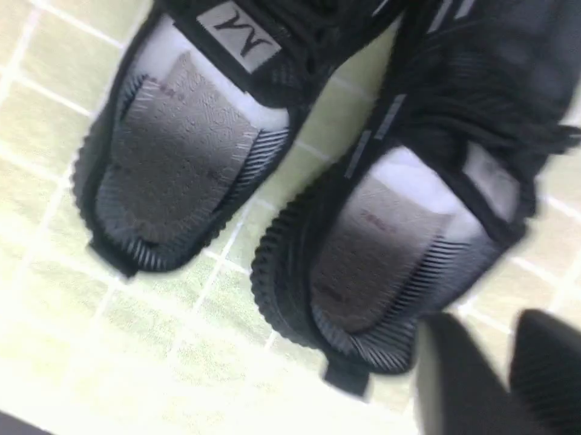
(1) Could you work out the distance between the spot at (569, 161) and the spot at (247, 305) (cm)? A rough figure will do.
Solution: 21
(2) Give the depth of the spot at (417, 45) relative to the camera. Give it in cm. A rough figure will do.
Solution: 27
(3) Camera distance of the spot at (555, 270) (cm)? A rough figure will do.
Solution: 34
(4) Compute the depth of the spot at (569, 161) in camera coordinates. Give it in cm. A rough figure will do.
Solution: 34
(5) Less than 60 cm from the camera: is that where the spot at (247, 305) is? (Y/N)
Solution: Y
